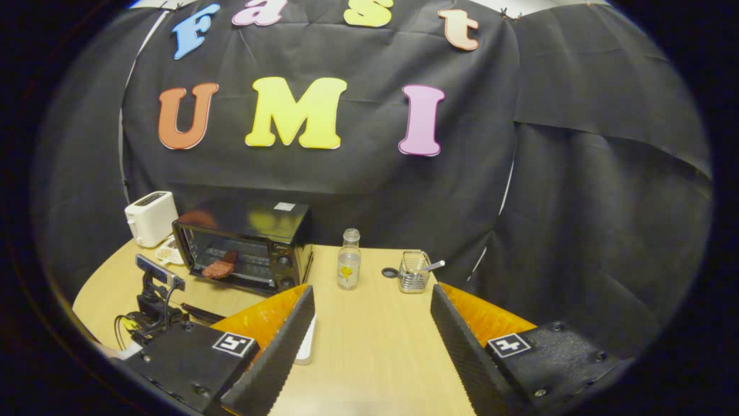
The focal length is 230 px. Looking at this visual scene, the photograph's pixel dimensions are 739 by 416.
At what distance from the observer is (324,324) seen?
455mm

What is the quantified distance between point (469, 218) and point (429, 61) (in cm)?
75.8

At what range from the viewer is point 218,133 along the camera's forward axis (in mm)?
696

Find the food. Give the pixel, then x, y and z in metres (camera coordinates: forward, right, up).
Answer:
[219, 267], at (0.504, -0.405, -0.187)

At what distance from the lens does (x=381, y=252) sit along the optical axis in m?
0.792

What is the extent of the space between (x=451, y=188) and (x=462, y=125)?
11.43 inches

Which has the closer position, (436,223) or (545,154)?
(545,154)

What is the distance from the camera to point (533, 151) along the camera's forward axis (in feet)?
2.335

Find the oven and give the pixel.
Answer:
[245, 242]

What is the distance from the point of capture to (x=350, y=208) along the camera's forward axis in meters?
0.859

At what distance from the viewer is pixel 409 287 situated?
1.897 feet

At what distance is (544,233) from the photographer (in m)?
0.647

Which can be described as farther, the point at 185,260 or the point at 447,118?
the point at 447,118

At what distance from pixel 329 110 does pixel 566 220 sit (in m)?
0.933

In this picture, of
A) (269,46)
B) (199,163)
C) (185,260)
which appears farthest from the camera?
(199,163)

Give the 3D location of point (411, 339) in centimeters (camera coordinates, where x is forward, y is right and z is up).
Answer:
(42.8, 9.4, -33.4)

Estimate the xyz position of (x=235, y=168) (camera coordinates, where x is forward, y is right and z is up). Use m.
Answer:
(0.760, -0.517, 0.170)

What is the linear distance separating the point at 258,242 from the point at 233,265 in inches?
7.46

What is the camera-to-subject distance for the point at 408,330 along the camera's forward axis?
1.491 feet
